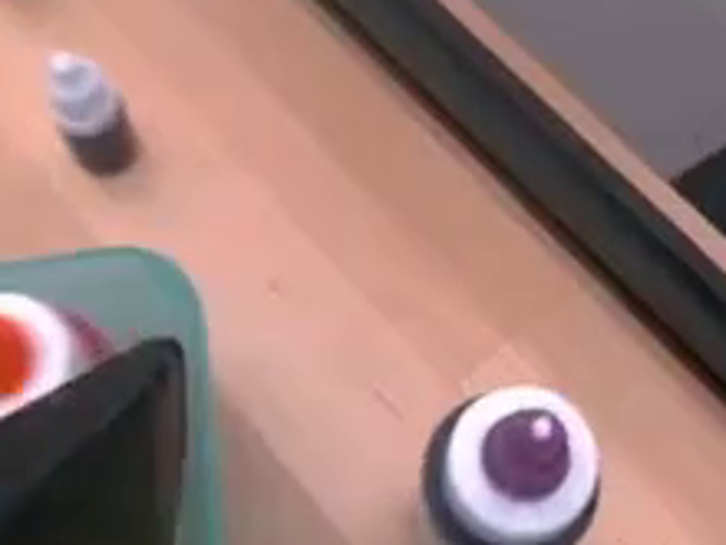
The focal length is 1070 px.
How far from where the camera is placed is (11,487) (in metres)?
0.075

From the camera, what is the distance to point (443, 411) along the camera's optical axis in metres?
0.297

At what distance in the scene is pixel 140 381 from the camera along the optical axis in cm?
9.6

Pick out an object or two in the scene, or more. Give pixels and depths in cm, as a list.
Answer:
- purple-capped bottle (509,477): 18.8 cm

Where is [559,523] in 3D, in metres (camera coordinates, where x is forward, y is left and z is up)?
(0.188, -0.034, -0.043)

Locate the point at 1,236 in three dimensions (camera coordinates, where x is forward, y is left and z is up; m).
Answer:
(0.325, 0.106, 0.011)

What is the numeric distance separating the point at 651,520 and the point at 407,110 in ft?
0.474

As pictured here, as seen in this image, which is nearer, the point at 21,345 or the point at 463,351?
the point at 21,345

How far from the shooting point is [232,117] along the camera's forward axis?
0.342 m

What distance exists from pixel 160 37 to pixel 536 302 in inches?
5.85

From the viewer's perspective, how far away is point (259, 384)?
11.79 inches

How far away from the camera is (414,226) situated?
32.5 cm

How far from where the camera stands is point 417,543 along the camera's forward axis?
0.281m

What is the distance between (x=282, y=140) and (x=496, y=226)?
0.236 feet

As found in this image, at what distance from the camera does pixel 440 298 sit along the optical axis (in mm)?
314

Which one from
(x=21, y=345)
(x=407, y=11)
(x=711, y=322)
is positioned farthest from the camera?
(x=407, y=11)

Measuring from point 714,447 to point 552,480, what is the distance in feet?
0.394
